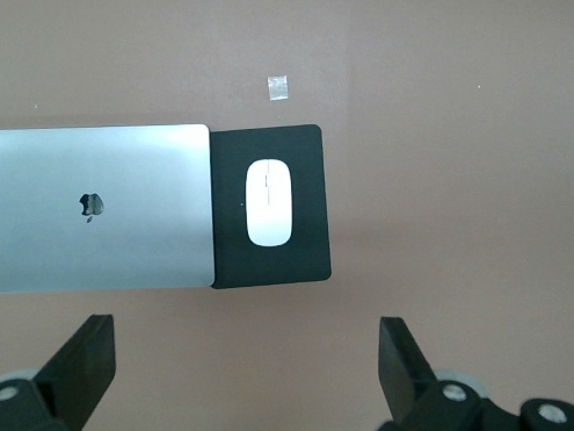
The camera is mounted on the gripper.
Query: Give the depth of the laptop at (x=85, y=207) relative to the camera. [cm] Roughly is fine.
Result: around 57 centimetres
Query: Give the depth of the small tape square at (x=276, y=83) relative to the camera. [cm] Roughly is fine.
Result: around 58 centimetres
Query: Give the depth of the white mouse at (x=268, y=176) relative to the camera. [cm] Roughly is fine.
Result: around 59 centimetres
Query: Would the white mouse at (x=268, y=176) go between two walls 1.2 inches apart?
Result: no
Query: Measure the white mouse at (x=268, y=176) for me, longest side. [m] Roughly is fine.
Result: around 0.11 metres
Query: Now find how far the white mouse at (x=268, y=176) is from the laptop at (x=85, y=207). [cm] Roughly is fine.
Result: around 24 centimetres
